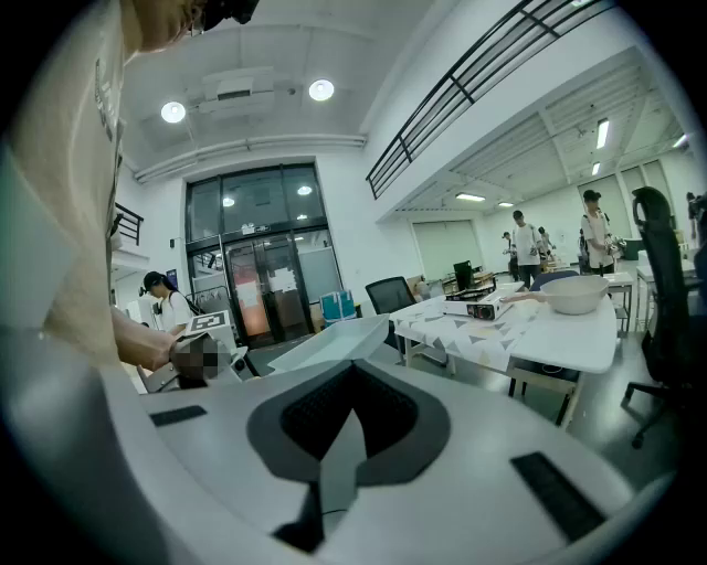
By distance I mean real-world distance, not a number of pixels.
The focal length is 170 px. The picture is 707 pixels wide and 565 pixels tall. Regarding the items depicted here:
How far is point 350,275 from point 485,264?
5.544m

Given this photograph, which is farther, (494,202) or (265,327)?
(494,202)

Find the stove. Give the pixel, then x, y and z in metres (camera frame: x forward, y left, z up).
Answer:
[486, 311], at (0.615, -0.582, -0.145)

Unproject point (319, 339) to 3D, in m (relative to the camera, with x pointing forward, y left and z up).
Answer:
(0.363, 0.078, -0.138)

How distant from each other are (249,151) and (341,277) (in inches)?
162.84

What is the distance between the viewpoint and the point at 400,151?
9.629ft

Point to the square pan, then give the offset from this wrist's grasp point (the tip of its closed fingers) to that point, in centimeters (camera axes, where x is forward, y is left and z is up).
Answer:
(330, 342), offset (27.1, 4.8, -9.8)

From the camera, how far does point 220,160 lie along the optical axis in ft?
9.998

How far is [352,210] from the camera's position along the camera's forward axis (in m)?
4.219

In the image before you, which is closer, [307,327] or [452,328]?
[452,328]

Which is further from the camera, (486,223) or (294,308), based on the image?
(486,223)

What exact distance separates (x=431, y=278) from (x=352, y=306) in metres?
3.277

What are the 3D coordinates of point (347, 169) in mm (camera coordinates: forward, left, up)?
(4210, 190, 3090)

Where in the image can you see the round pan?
(574, 292)

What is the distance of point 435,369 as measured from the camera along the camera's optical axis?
1649 mm

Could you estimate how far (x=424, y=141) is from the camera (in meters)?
2.366

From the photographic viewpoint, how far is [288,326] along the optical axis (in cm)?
374.9

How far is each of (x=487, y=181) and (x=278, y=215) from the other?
17.443 feet

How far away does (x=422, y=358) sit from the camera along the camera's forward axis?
1.948m

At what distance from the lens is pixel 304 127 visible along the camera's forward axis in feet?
10.476
